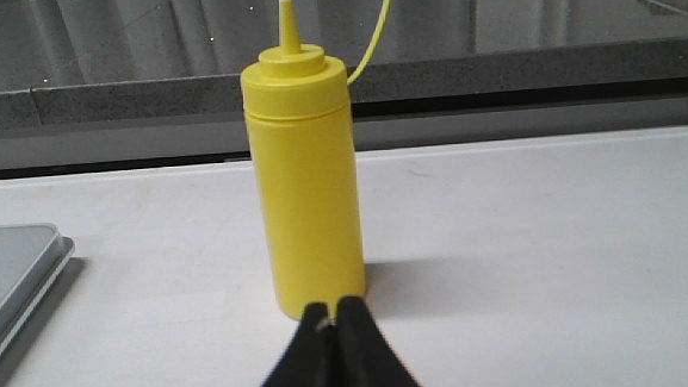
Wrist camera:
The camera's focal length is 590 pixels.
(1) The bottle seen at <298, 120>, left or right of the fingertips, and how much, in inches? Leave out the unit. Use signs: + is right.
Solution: -0.9
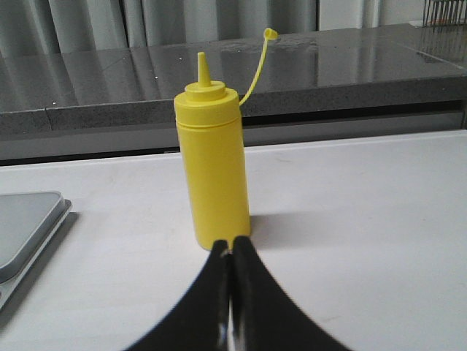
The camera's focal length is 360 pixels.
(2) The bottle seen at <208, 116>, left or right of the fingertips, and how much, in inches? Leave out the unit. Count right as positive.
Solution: -1.0
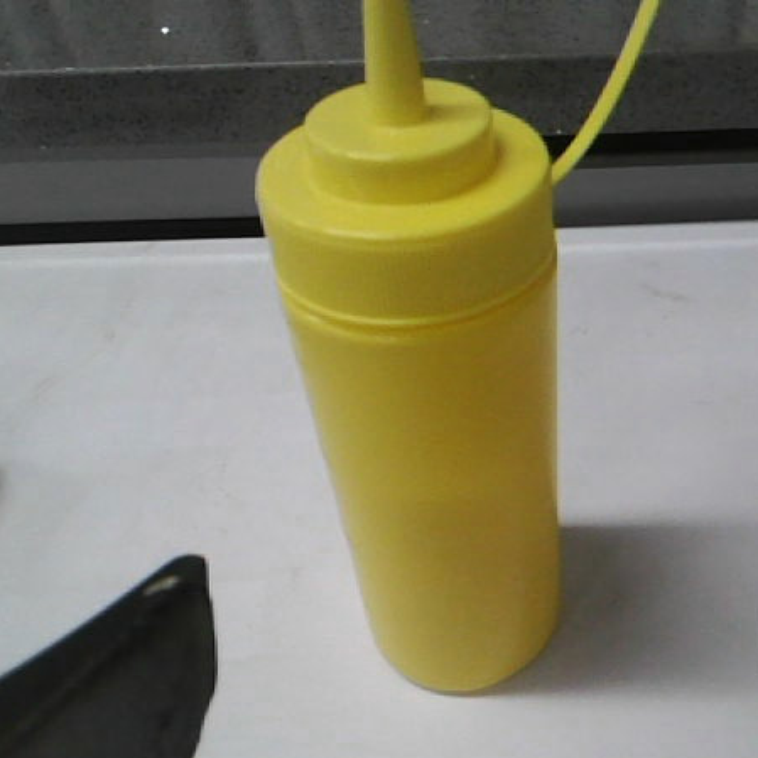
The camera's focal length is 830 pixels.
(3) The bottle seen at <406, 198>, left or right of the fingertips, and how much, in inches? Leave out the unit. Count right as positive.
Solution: -0.8
